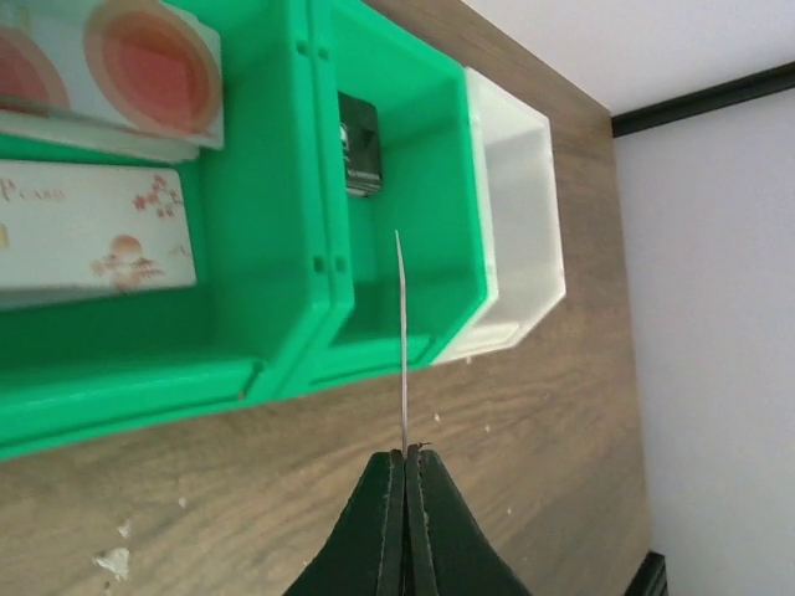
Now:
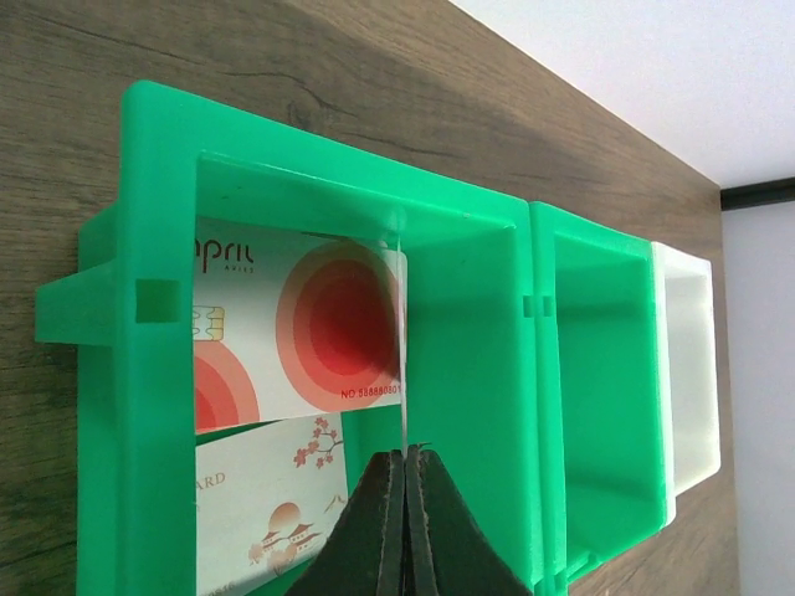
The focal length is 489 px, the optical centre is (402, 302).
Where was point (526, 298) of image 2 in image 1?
[300, 41]
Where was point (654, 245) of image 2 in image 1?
[467, 69]
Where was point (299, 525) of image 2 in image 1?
[141, 258]
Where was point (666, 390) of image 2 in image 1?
[483, 190]
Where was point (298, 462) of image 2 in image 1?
[137, 206]
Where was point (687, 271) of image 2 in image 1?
[522, 119]
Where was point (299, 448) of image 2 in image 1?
[138, 195]
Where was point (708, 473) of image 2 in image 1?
[556, 299]
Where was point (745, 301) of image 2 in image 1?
[640, 216]
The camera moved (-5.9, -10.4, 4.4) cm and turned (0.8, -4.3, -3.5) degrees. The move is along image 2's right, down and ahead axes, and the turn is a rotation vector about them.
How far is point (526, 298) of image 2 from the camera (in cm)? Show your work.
Match in image 1: (300, 41)
Lens distortion: small
With the camera's turn undone = (300, 41) rotated by (-0.8, 4.3, 3.5) degrees = (354, 48)
Shift in y = 48 - 298 = -250 px
Pixels from centre = 48 - 302 = -254 px
Depth = (focal length * move down - pixels from centre * move ahead) / shift = (489 * (-10.4) - (-254) * 4.4) / (-250) = (-5085.6 - (-1117.6)) / (-250) = -3968 / (-250) = 15.9 cm
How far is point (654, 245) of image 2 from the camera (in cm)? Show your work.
Match in image 1: (467, 69)
Lens distortion: small
With the camera's turn undone = (467, 69) rotated by (-0.8, 4.3, 3.5) degrees = (518, 80)
Shift in y = 80 - 245 = -165 px
Pixels from centre = 80 - 302 = -222 px
Depth = (focal length * move down - pixels from centre * move ahead) / shift = (489 * (-10.4) - (-222) * 4.4) / (-165) = (-5085.6 - (-976.8)) / (-165) = -4108.8 / (-165) = 24.9 cm
